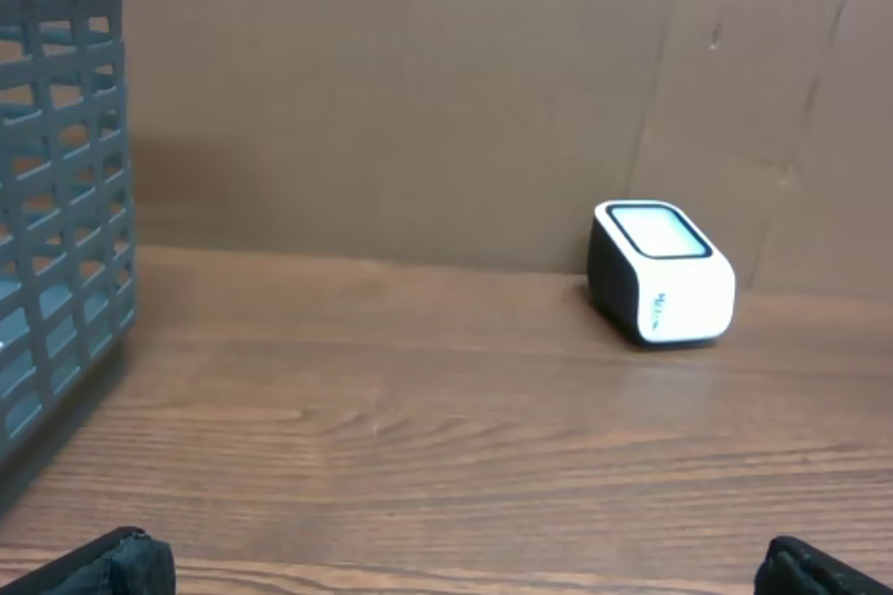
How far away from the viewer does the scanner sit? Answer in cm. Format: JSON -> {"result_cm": 48.0}
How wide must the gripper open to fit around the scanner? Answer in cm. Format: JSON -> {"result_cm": 12.4}
